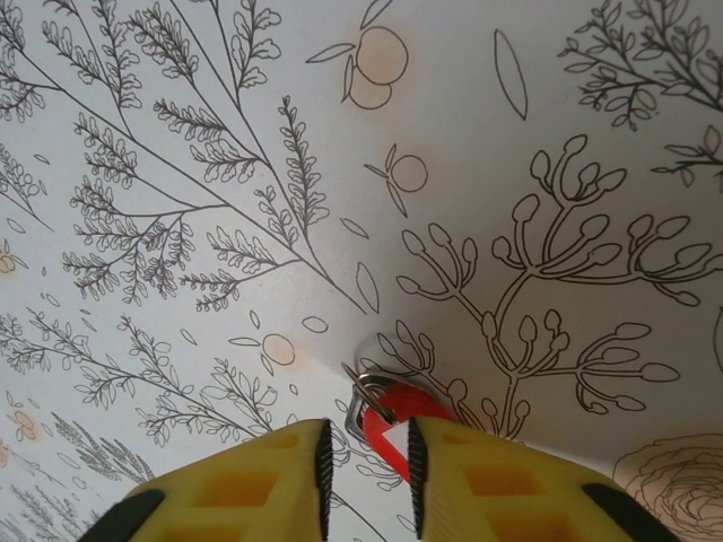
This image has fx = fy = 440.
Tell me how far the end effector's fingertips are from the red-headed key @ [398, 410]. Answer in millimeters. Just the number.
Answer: 8
